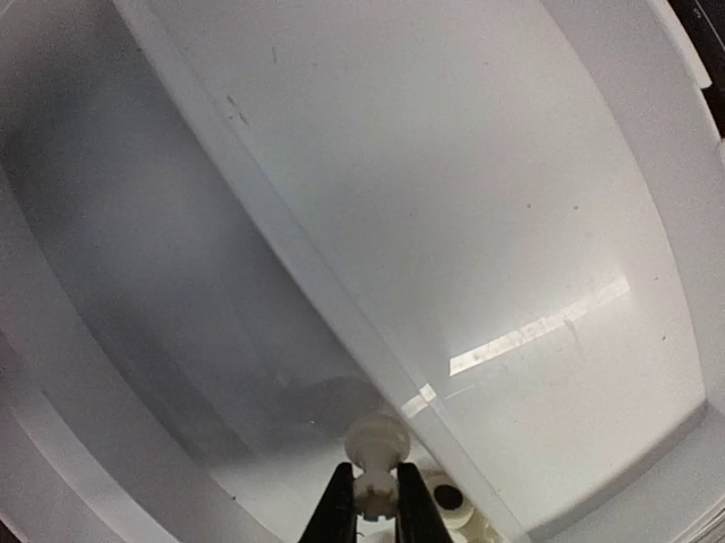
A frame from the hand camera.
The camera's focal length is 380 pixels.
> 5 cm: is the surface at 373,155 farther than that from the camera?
Yes.
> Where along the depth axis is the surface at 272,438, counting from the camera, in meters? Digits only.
0.112
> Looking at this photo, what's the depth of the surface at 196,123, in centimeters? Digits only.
9.2
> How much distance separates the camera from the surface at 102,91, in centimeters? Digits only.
8.7
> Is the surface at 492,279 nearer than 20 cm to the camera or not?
Yes.
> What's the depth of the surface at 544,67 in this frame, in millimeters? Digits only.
91
